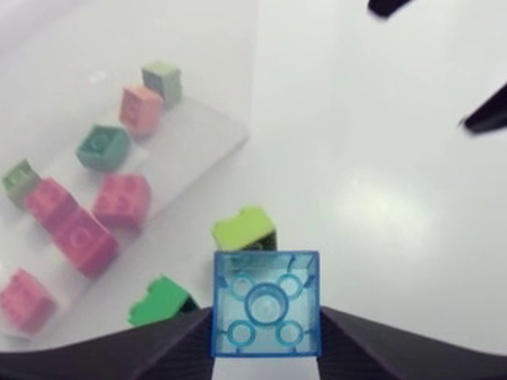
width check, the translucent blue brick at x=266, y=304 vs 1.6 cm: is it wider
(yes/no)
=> Yes
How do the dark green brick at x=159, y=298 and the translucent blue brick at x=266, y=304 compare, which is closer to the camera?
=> I'd say the translucent blue brick.
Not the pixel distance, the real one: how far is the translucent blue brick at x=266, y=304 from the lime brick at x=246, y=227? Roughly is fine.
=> Roughly 9 cm.
